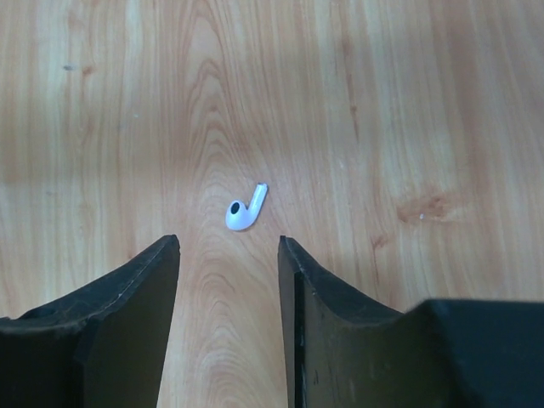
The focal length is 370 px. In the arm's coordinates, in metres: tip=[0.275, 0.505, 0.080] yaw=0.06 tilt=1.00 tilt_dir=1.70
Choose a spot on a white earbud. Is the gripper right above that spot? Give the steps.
White earbud: pixel (240, 216)
Where the gripper would land: (241, 245)
Gap right in the image ≈ 0.001 m
Gap up in the image ≈ 0.017 m
Image right, in the arm's axes = (cos(yaw), sin(yaw)) = (cos(0.06), sin(0.06)) = (0.998, 0.060)
Image up, in the arm's axes = (-sin(yaw), cos(yaw)) = (-0.060, 0.998)
Move = gap right × image right + gap up × image up = 0.001 × (0.998, 0.060) + 0.017 × (-0.060, 0.998) = (0.000, 0.017) m
New position = tip + move = (0.275, 0.505) + (0.000, 0.017) = (0.275, 0.522) m
Distance to move = √(0.000² + 0.017²) = 0.017 m
Lined up (within 0.02 m)? 0.017 < 0.02, so yes
